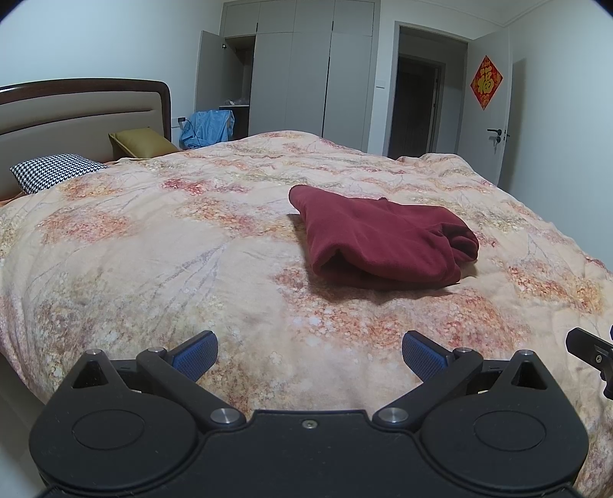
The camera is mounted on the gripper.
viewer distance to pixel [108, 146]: 1.31 m.
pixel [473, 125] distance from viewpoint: 2.26 m.
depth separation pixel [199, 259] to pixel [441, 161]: 1.10 m.
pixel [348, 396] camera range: 0.18 m.
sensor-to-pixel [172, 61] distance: 1.90 m.
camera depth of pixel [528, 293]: 0.33 m.
